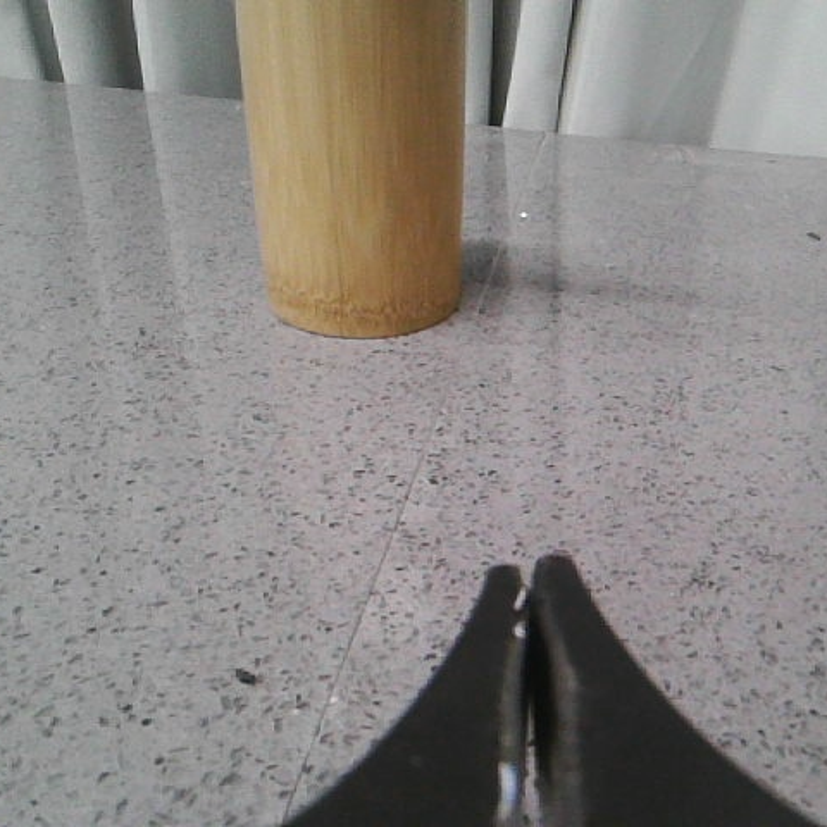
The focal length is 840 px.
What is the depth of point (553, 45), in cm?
61.8
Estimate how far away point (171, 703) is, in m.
0.18
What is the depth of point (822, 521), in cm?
24.4
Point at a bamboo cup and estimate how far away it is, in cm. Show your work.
Location: (352, 81)
Edge pixels: (254, 168), (460, 168)
Size in pixels = 460 - 254 = 206 px
True size ≈ 7.4 cm
Depth = focal length · true size / size in pixels = 840 · 7.4 / 206 = 30.2 cm
